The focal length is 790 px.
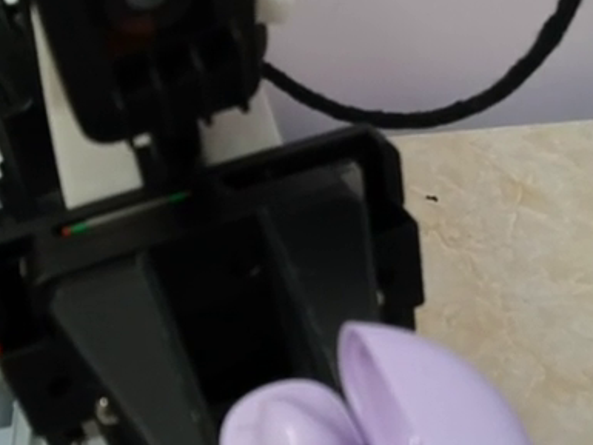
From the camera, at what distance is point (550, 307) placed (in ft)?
1.825

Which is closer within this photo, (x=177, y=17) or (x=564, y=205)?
(x=177, y=17)

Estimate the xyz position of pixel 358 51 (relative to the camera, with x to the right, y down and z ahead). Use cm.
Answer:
(5.6, -15.6, 70.4)

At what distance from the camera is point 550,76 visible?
0.752 m

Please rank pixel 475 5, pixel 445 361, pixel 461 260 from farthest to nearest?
pixel 475 5 → pixel 461 260 → pixel 445 361

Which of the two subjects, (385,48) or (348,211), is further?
(385,48)

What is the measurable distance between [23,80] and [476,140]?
0.503 meters

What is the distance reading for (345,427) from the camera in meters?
0.111

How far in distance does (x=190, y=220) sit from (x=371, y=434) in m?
0.065

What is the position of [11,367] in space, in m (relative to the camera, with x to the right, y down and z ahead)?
(-0.060, 0.031, 0.161)

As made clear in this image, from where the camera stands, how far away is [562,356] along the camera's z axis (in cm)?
52.4

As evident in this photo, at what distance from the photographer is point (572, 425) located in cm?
48.3

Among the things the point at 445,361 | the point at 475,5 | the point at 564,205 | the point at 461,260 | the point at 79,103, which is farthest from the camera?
the point at 475,5

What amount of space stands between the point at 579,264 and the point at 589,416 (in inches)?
5.50

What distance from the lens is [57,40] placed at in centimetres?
11.7

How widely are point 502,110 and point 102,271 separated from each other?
2.253ft

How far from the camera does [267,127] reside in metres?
0.182

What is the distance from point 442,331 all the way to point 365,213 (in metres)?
0.406

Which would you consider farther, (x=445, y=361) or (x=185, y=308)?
(x=185, y=308)

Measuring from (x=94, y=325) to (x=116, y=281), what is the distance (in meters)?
0.010

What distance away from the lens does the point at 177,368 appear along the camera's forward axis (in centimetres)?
13.3

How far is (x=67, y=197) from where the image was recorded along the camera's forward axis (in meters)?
0.172

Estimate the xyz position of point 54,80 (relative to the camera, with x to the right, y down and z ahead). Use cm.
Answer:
(-4.9, -2.8, 15.3)
